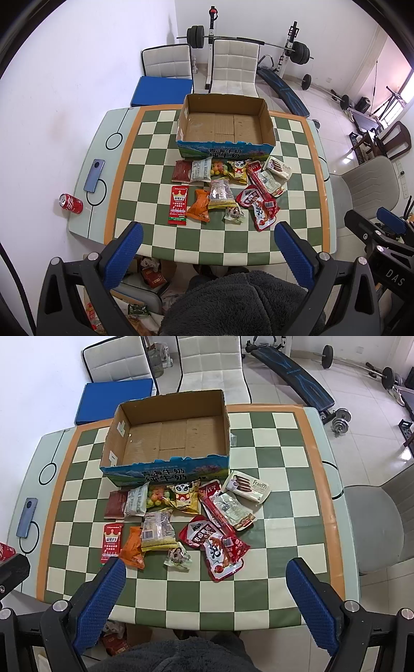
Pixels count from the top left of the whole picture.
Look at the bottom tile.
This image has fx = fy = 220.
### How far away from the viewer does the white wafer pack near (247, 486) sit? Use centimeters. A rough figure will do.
Around 55 cm.

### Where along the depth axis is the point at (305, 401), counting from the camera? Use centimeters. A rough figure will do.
Somewhere near 152 cm.

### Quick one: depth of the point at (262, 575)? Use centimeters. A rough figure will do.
The point at (262, 575) sits about 49 cm away.

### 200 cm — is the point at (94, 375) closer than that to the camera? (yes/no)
Yes.

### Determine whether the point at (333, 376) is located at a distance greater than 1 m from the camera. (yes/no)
Yes.

